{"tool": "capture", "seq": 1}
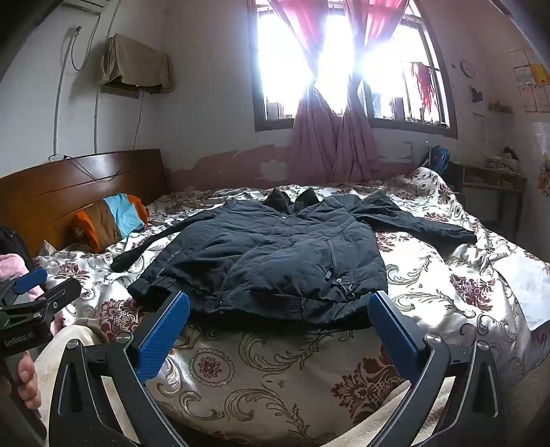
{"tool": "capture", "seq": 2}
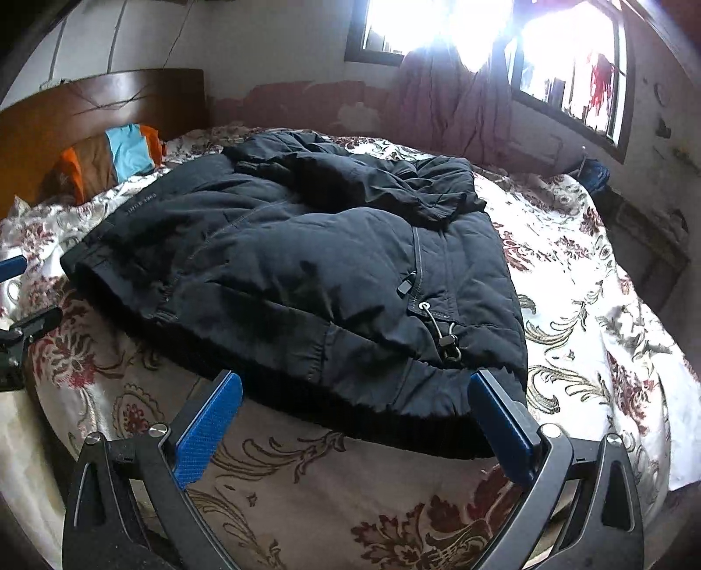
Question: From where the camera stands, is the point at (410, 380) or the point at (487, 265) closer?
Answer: That would be the point at (410, 380).

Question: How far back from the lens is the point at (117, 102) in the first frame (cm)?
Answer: Maybe 100.1 centimetres.

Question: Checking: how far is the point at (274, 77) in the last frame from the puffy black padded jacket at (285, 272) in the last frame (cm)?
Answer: The distance is about 152.5 centimetres.

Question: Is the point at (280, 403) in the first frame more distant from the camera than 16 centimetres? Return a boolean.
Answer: true

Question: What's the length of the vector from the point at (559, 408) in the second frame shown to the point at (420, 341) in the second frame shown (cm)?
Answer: roughly 13.4 centimetres

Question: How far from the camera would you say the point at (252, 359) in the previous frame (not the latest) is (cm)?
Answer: The camera is 25.9 centimetres from the point at (252, 359) in the previous frame (not the latest).

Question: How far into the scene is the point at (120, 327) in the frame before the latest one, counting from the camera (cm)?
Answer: Looks like 26.3 centimetres.

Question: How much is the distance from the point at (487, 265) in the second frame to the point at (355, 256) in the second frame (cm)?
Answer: About 13.3 centimetres apart.

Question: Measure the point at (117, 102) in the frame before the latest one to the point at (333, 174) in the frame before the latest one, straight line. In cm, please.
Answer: approx 173.5 centimetres

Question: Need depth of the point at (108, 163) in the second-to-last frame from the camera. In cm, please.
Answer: The camera is 98.8 centimetres from the point at (108, 163) in the second-to-last frame.

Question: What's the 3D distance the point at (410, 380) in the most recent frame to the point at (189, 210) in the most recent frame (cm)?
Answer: approx 25.6 centimetres

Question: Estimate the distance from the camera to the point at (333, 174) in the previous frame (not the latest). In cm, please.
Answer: It's roughly 145.2 centimetres from the lens.

